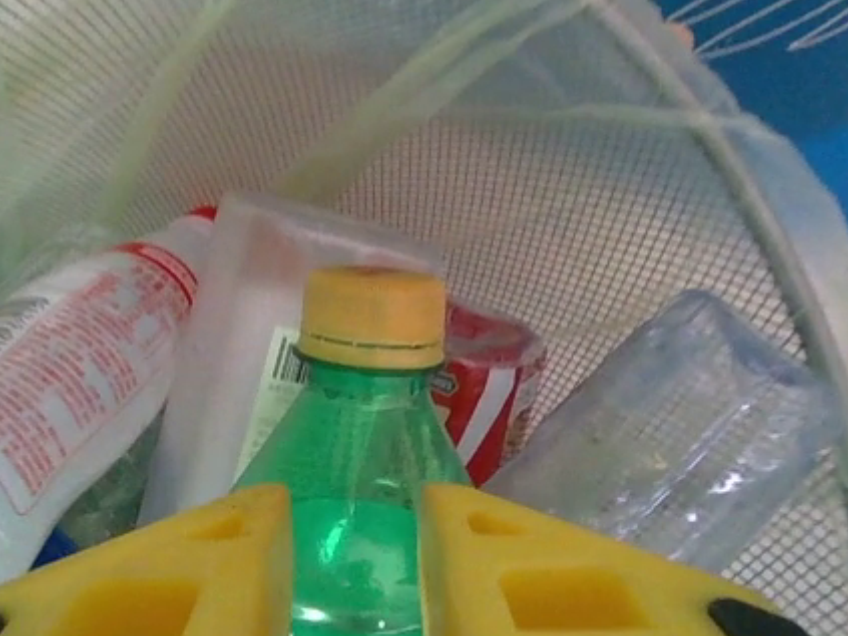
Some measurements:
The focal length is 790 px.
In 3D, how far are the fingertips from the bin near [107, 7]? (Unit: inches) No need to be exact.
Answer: I estimate 6 in.
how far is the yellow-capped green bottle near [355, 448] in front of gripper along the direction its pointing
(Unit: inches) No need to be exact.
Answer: 2 in more.
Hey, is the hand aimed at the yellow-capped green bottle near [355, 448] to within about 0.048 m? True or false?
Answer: True
